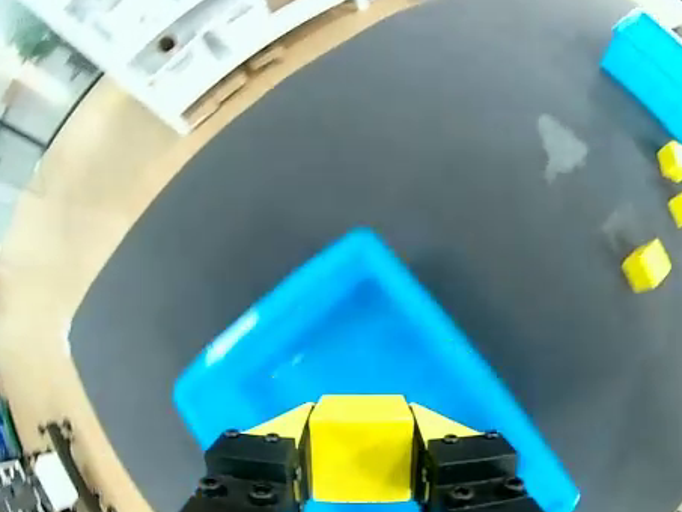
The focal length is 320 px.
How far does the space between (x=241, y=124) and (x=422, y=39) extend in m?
0.22

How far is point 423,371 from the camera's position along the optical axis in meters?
0.21

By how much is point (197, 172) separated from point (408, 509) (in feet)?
1.21

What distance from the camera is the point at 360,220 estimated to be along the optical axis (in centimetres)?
24.9

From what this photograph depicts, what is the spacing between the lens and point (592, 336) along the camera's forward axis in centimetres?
19.1

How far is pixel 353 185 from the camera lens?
0.26 m

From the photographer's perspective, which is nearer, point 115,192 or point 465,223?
point 465,223

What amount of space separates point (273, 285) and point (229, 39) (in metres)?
1.32

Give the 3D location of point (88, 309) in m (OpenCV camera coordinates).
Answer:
(-0.312, 0.055, 0.293)

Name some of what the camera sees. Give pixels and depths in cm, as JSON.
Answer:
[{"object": "yellow cube", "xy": [360, 448], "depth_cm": 8.9}]

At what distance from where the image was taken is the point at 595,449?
16.4cm

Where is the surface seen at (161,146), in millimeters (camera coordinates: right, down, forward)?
(-893, -562, 1337)

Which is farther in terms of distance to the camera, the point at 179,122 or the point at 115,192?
the point at 115,192

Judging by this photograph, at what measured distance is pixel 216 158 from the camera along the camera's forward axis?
296mm

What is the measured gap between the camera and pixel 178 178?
30.4 centimetres

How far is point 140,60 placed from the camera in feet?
2.99

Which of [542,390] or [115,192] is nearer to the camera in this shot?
[542,390]

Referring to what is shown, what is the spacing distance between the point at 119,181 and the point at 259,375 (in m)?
1.66
